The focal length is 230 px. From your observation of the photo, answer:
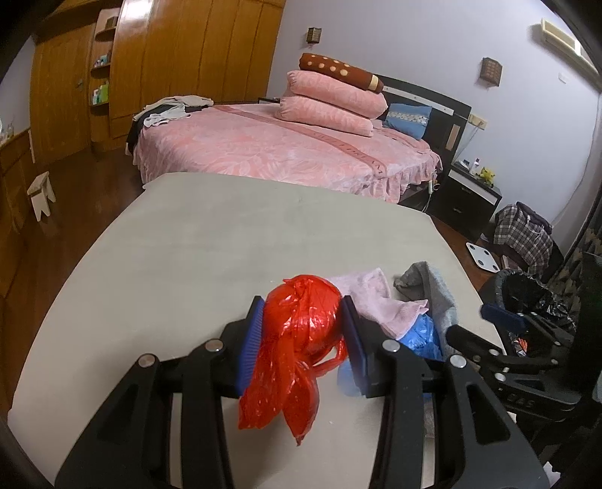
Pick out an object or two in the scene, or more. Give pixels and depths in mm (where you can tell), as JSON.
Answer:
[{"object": "crumpled red plastic bag", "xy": [301, 338], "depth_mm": 106}, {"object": "beige table", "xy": [211, 240], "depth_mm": 274}, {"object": "small stool", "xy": [41, 192]}, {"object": "nightstand", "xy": [467, 192], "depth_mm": 1431}, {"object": "pink bed", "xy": [285, 150], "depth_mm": 762}]

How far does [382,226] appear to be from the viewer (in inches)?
14.95

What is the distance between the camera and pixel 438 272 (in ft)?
0.79

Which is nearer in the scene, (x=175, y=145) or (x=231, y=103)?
(x=175, y=145)

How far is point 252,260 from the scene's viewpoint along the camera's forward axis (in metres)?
0.26

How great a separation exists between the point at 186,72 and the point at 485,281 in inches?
144.02

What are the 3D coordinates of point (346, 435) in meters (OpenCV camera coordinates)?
(0.033, 0.143, 0.131)

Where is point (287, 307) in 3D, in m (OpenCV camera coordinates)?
(-0.008, 0.030, 0.112)

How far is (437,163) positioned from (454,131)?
0.39 metres

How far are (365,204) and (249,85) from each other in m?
3.37

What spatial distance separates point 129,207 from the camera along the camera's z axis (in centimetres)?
29.6

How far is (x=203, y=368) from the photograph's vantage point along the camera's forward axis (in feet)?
0.20

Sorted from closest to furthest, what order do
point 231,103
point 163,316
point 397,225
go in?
point 163,316
point 397,225
point 231,103

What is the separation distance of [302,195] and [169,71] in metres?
2.93

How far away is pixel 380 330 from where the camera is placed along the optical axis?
88 mm

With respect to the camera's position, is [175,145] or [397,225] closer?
[397,225]

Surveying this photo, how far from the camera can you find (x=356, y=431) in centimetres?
13.4

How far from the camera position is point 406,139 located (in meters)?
1.57
